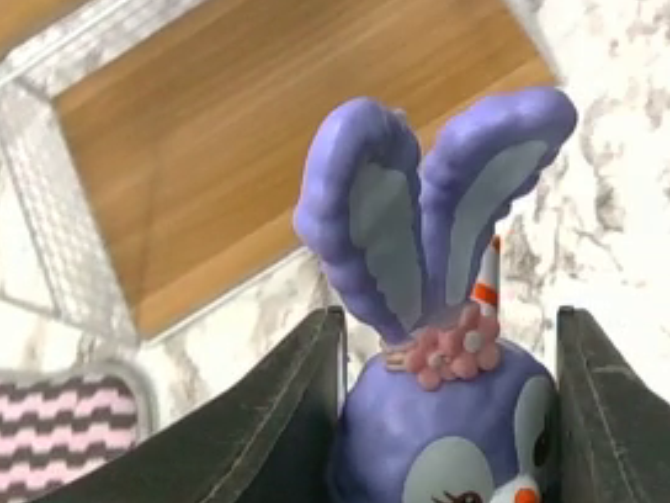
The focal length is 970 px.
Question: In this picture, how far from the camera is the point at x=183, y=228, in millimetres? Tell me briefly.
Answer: Maybe 613 mm.

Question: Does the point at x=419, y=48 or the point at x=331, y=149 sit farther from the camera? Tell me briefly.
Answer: Looks like the point at x=419, y=48.

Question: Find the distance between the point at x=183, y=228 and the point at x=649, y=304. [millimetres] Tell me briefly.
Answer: Close to 285 mm.

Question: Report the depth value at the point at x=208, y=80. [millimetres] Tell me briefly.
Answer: Somewhere near 639 mm.

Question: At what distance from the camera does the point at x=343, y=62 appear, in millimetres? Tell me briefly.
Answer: 604 mm, roughly.

